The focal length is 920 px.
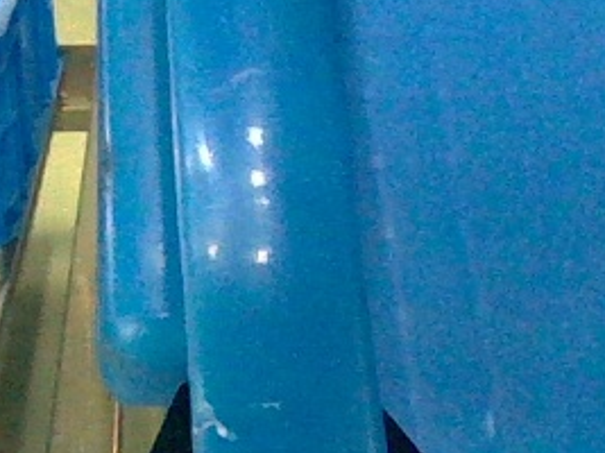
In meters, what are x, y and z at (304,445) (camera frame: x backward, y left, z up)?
(-0.071, 0.000, -0.017)

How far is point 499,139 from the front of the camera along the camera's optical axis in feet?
0.873

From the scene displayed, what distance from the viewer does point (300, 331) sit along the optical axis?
0.075 meters

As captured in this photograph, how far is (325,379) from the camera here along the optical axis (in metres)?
0.074

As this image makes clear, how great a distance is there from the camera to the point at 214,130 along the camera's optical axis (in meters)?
0.081

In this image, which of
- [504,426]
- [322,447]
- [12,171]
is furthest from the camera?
[12,171]

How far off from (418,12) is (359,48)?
0.085 ft

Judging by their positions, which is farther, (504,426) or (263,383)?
(504,426)

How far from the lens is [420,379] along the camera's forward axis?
0.775 feet

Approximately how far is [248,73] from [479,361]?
0.170m

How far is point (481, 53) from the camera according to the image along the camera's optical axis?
0.274 metres

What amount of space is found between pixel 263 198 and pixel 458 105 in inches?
7.79

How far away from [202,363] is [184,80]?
27mm

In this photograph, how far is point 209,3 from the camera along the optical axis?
8.7 cm

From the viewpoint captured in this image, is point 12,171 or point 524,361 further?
point 12,171

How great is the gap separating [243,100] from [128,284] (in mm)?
24

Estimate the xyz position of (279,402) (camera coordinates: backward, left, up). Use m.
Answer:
(-0.073, 0.002, -0.014)

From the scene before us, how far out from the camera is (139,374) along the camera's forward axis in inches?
3.66

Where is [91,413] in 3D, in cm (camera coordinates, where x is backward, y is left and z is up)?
(-50.2, 11.7, -10.4)

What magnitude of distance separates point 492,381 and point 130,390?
0.158 m

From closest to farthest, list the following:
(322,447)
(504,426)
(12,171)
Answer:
1. (322,447)
2. (504,426)
3. (12,171)

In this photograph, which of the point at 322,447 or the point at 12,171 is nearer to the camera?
the point at 322,447

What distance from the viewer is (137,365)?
92 mm
